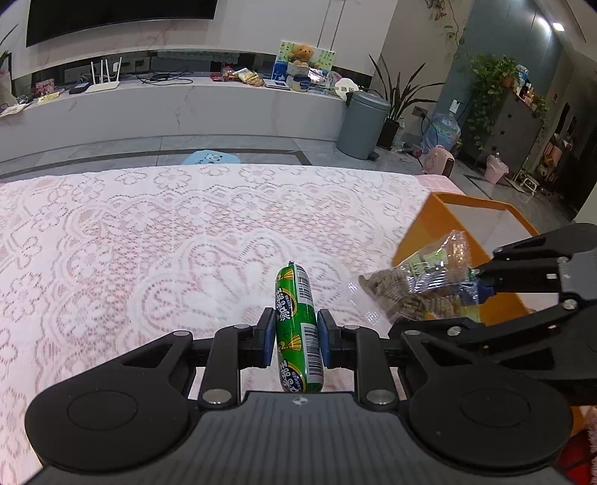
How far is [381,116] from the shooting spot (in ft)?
4.819

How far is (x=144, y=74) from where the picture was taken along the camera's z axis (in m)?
1.226

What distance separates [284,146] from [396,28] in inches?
50.36

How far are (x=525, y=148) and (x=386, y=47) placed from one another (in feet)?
7.298

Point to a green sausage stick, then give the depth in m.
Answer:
[299,328], 0.134 m

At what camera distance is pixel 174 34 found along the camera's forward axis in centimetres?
112.7

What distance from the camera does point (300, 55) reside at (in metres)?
1.441

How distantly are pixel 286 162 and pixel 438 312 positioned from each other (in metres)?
1.357

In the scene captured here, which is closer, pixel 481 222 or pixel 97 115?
pixel 481 222

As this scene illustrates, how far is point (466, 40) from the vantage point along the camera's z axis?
152.5cm

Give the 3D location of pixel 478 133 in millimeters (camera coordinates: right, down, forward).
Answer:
(1732, -1123, 2108)

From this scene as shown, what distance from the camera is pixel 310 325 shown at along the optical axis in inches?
5.38

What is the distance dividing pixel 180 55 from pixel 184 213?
1607 millimetres

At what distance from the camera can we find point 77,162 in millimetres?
1049

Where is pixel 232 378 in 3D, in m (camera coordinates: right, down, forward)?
(-0.019, 0.035, 0.070)

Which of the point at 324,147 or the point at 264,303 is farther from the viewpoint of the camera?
the point at 324,147

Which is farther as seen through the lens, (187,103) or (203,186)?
(187,103)

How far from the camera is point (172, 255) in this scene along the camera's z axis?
28.3 cm

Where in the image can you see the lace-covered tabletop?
(149, 243)
